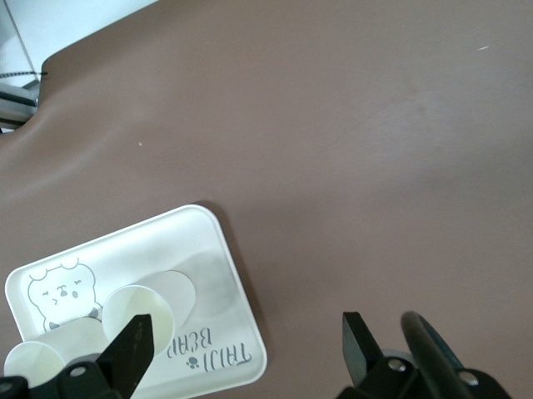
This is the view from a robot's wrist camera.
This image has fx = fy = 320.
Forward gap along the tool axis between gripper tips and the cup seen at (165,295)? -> Approx. 5.8 in.
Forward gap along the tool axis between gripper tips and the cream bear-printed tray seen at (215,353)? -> Approx. 8.2 in.
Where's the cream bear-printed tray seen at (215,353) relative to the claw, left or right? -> Left, judging by the image.
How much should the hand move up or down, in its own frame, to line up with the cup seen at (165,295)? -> Move 2.0 in down.
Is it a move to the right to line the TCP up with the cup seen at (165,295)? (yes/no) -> No.
